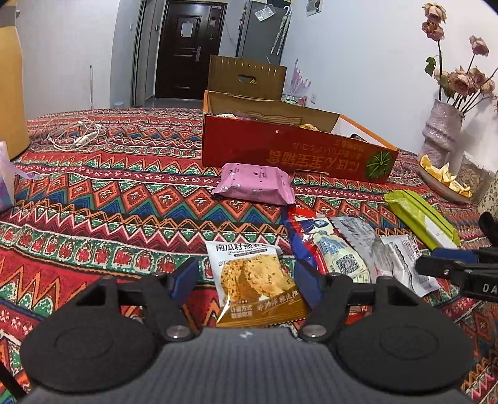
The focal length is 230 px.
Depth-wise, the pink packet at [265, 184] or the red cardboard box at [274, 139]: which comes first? the pink packet
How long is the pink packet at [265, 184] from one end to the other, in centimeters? 7.8 cm
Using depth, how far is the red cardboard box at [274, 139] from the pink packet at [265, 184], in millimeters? 79 mm
